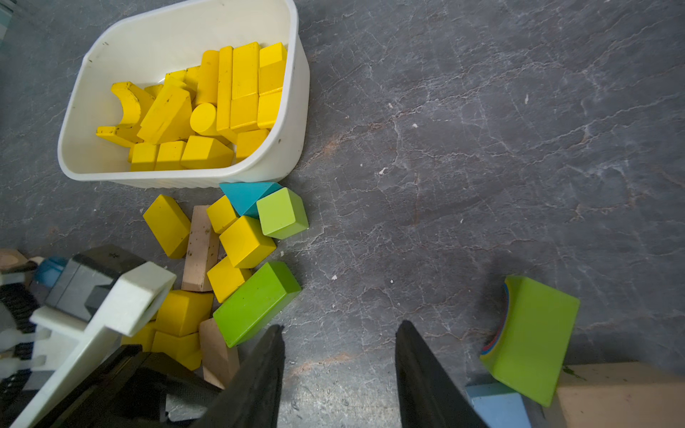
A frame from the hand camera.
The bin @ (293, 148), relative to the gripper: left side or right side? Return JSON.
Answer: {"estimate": "left"}
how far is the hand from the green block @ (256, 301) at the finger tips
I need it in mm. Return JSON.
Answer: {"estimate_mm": 110}
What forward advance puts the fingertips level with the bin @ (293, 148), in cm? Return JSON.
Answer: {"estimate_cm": 14.4}
